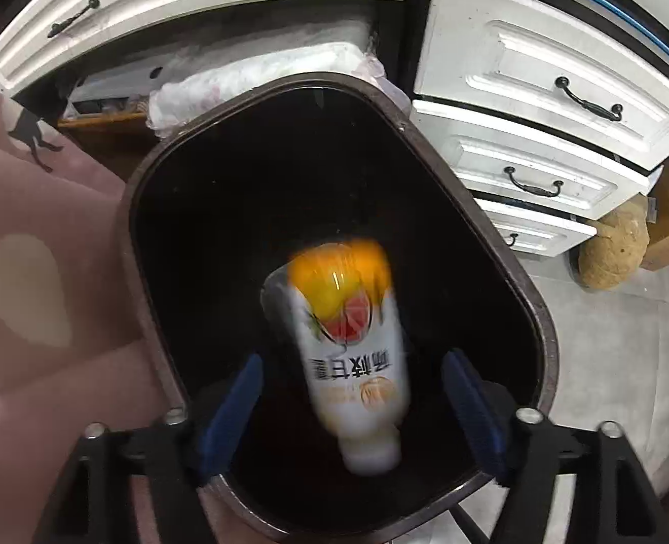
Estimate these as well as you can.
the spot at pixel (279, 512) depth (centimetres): 14
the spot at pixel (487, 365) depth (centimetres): 21
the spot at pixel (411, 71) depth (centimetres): 30
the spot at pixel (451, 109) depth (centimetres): 33
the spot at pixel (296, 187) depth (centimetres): 33
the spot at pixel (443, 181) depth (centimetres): 17
